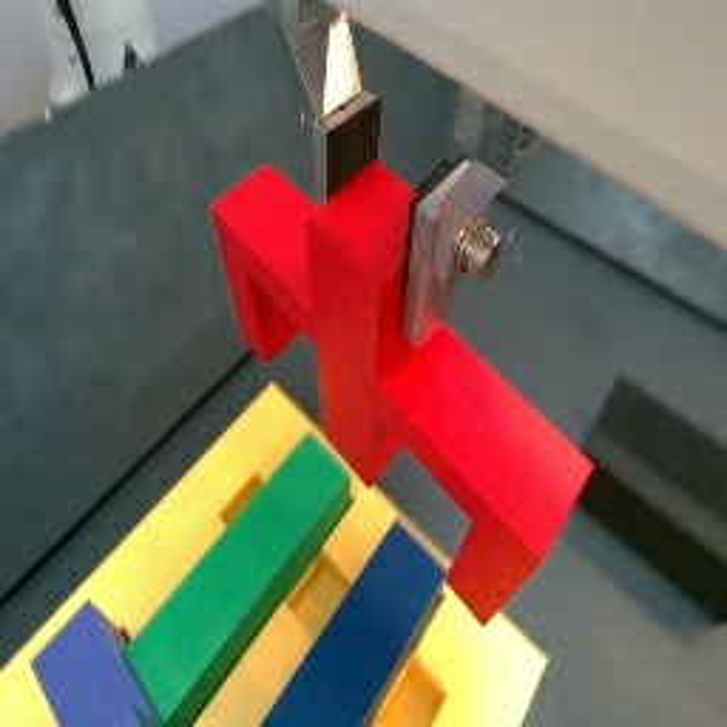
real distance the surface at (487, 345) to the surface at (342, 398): 297 millimeters.
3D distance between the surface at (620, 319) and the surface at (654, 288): 59 millimeters.
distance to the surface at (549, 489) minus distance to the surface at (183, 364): -261 millimeters.
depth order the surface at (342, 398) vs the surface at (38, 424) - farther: The surface at (38, 424).
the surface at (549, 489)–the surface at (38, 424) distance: 356 millimeters.
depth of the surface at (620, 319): 451 millimeters.
